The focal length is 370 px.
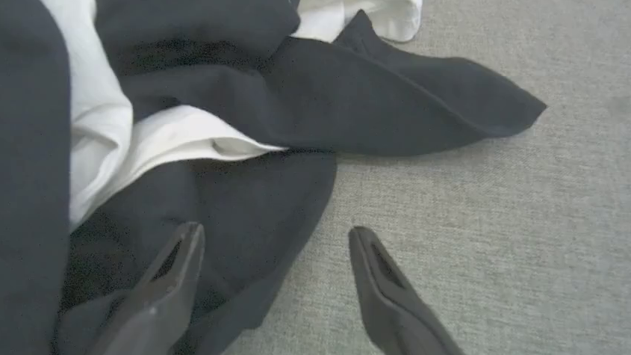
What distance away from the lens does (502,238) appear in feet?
0.48

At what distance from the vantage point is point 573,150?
0.17 meters

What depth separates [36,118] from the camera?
10.4 cm

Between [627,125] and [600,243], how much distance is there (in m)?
0.07

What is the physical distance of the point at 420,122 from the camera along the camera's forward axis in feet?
0.51

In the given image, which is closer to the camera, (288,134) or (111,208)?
(111,208)

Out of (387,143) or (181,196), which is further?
(387,143)

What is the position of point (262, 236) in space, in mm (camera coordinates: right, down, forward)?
(-20, 23, 140)

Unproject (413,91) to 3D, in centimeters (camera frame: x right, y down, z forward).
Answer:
(3.7, -3.3, 15.1)

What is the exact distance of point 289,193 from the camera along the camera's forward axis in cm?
14.9

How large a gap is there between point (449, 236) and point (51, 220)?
138 mm

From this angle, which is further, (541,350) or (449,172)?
(449,172)

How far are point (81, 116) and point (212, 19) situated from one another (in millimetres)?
60

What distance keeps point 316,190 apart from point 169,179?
57 mm

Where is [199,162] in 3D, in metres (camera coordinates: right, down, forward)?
(-0.048, -0.006, 0.149)

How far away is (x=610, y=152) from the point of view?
171 millimetres

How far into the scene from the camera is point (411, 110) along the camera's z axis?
15.3 centimetres

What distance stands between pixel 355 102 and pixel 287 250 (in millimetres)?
65

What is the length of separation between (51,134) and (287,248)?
8.8 cm

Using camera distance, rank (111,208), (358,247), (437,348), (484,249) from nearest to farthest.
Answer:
1. (437,348)
2. (358,247)
3. (111,208)
4. (484,249)

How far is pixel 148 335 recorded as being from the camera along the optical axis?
69 mm

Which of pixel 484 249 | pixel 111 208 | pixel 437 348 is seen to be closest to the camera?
pixel 437 348

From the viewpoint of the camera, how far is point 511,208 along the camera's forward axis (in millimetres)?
154
